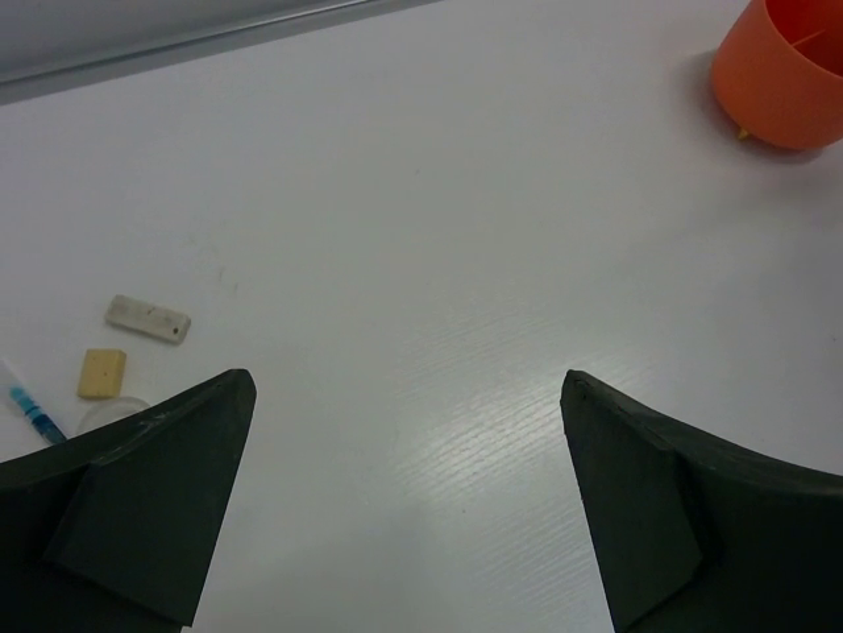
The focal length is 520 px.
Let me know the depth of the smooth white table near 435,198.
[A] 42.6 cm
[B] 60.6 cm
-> [A] 42.6 cm
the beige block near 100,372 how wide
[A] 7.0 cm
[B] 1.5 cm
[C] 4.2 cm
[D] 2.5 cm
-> [D] 2.5 cm
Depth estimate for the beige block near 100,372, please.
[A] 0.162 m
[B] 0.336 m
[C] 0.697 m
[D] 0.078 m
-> [B] 0.336 m
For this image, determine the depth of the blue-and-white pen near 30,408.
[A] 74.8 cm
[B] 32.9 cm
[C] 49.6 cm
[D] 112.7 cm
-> [B] 32.9 cm
